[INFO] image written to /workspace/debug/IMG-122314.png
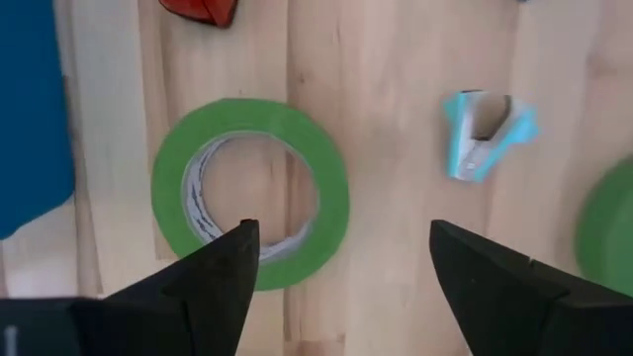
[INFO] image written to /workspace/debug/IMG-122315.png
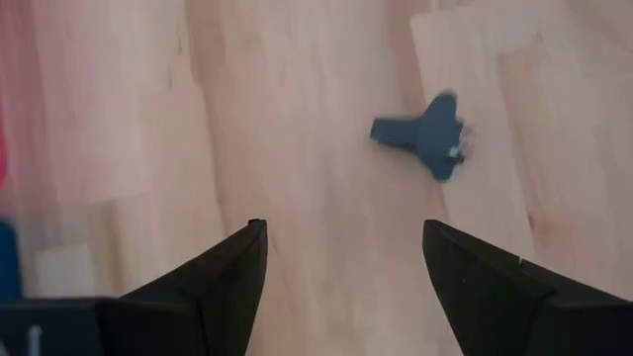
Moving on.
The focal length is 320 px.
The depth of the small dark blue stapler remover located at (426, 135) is 6.2 inches.
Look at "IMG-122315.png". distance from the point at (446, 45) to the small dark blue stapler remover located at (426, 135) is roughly 3.1 inches
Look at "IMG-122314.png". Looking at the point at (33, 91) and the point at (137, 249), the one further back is the point at (137, 249).
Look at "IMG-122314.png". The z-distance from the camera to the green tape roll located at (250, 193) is 8.4 inches.
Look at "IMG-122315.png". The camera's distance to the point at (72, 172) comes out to 8.5 inches.
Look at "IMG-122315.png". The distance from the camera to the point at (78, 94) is 8.5 inches.
